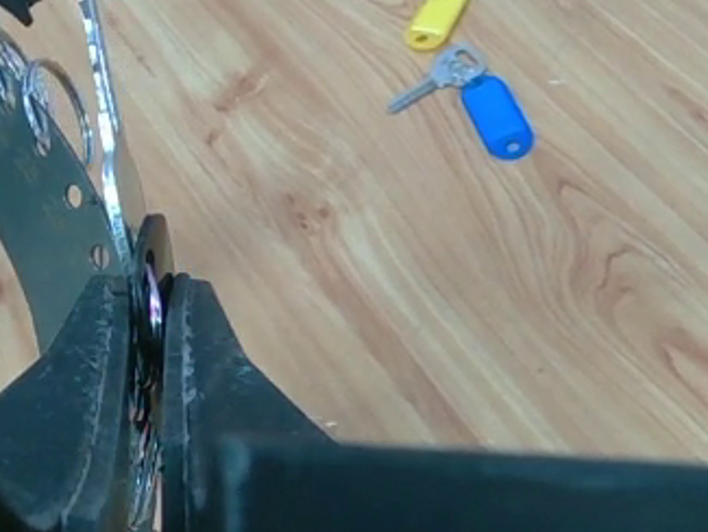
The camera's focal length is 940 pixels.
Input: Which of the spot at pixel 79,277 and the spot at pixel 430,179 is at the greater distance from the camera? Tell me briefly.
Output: The spot at pixel 430,179, by depth.
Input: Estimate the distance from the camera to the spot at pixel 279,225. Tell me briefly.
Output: 46.5 cm from the camera.
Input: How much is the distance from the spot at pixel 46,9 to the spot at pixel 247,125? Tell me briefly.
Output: 16.9 cm
